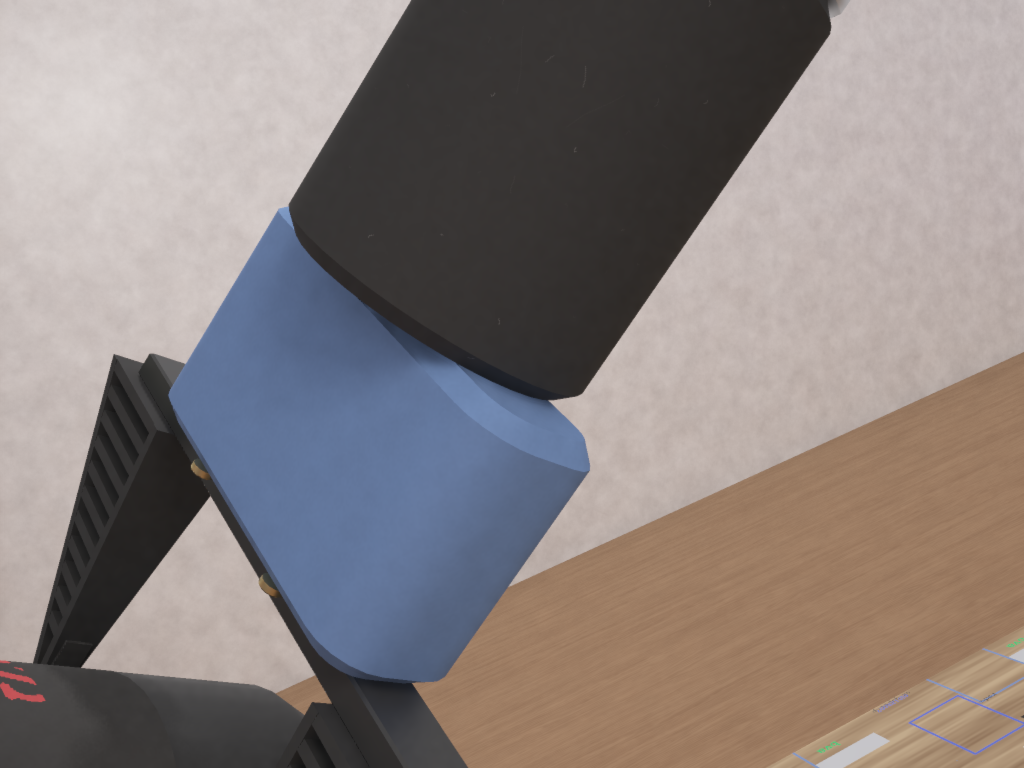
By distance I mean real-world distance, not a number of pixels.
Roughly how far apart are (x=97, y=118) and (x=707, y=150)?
308.6 centimetres

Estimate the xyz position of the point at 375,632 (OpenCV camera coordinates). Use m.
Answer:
(-0.021, 0.038, 0.169)

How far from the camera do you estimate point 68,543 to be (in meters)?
0.246

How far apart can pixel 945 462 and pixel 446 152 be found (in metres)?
3.583

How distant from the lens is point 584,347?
0.584 feet

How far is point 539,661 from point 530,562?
0.648 metres

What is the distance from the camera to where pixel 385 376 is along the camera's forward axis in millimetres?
176

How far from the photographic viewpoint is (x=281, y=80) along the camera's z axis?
3158mm

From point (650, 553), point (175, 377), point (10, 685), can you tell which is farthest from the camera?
point (650, 553)

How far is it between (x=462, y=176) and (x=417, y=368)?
3.0cm

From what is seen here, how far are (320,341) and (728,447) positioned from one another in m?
3.738

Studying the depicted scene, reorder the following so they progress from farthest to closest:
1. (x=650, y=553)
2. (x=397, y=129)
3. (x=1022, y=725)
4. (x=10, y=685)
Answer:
(x=650, y=553) → (x=1022, y=725) → (x=10, y=685) → (x=397, y=129)

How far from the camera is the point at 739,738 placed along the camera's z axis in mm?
2282

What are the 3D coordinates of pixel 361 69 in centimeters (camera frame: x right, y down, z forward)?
(-43.7, -91.3, 325.2)

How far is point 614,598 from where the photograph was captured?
10.440ft

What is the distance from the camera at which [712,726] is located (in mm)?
2358

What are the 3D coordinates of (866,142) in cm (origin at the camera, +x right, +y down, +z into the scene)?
(127.6, -86.9, 403.1)

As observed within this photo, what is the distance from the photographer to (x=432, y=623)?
173mm

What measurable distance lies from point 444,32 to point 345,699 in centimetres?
10.2

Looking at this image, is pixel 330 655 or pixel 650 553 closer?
pixel 330 655

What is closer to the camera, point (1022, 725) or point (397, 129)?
point (397, 129)

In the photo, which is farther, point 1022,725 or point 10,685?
point 1022,725

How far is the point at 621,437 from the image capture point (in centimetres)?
366.4
